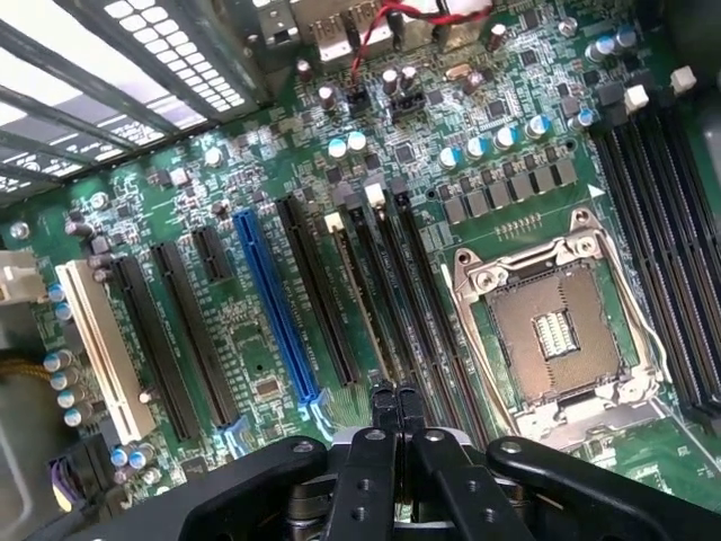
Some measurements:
what depth is the spot at (130, 521) at
(1) 1.3 centimeters (2) 4.2 centimeters (3) 7.5 centimeters (4) 2.4 centimeters
3

Which lies at the greater depth: the spot at (68, 59) or the spot at (544, 315)?
(1) the spot at (68, 59) (2) the spot at (544, 315)
2

Estimate the real-world distance between the spot at (557, 249) and the spot at (117, 195).
(1) 20.5 centimeters (2) 43.4 centimeters
1

